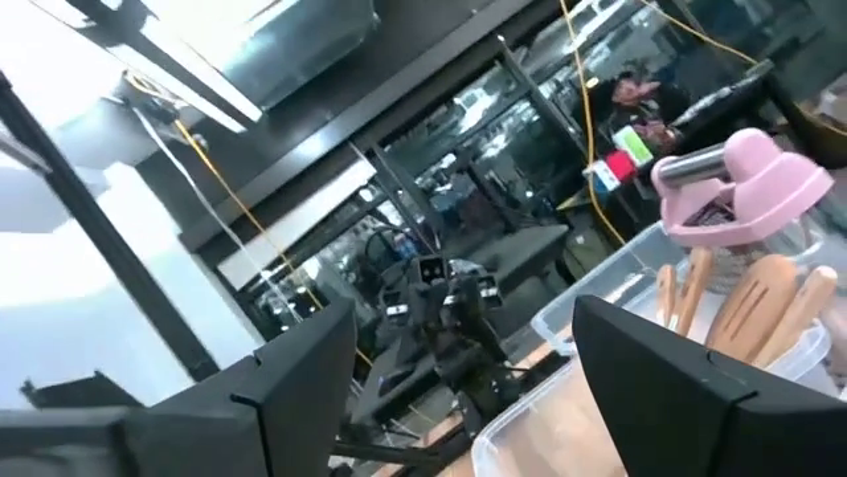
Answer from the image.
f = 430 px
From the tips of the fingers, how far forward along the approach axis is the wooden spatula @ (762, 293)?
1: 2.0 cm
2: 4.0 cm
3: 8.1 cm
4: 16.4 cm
4: 16.4 cm
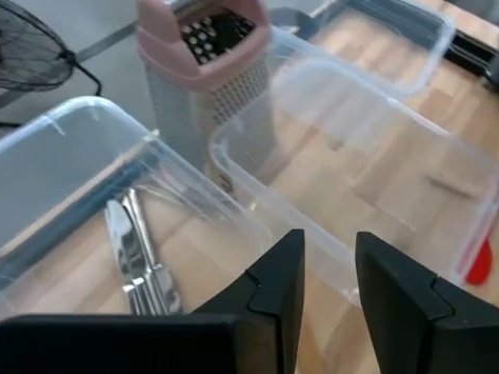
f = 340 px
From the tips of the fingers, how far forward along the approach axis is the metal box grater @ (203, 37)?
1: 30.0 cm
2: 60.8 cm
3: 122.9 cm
1: 30.0 cm
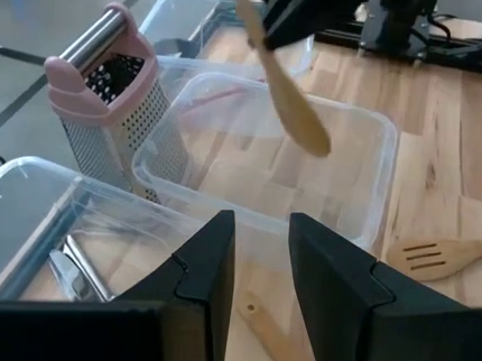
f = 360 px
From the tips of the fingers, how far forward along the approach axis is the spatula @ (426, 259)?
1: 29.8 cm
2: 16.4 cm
1: 29.8 cm
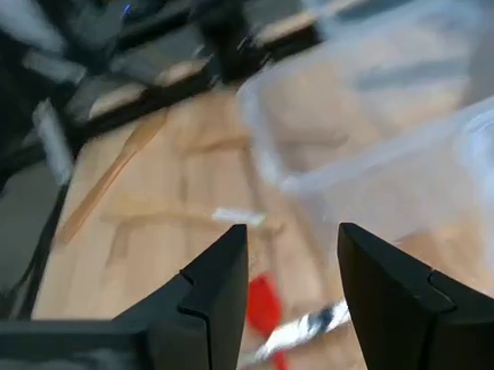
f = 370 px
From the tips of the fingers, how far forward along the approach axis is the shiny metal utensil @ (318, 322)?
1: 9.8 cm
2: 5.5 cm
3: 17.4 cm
3: 17.4 cm
